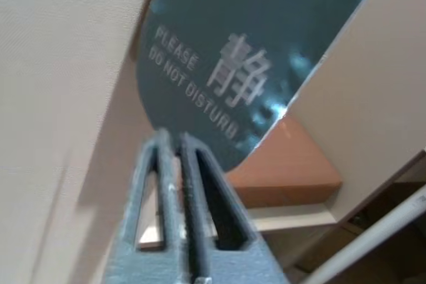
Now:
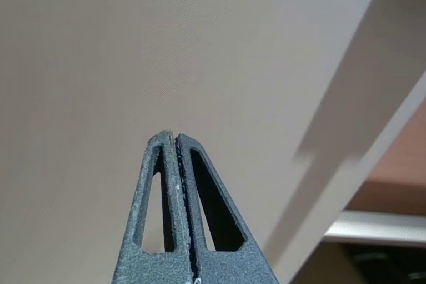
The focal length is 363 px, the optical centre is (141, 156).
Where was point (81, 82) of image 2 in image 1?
out of view
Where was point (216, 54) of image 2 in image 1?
out of view
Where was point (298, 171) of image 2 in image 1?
[81, 224]
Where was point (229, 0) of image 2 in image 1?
out of view
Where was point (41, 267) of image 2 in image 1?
out of view
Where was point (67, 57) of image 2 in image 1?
out of view
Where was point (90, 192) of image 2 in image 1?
out of view
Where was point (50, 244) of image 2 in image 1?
out of view
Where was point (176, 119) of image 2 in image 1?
out of view
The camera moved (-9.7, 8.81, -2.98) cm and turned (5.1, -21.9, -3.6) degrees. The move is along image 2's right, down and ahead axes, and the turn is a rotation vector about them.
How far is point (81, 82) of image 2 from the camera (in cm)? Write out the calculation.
Same point in image 1: out of view, so can't triangulate
Estimated depth ≈ 31.8 cm
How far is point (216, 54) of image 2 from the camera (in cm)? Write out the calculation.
Same point in image 1: out of view, so can't triangulate
Estimated depth ≈ 30.4 cm
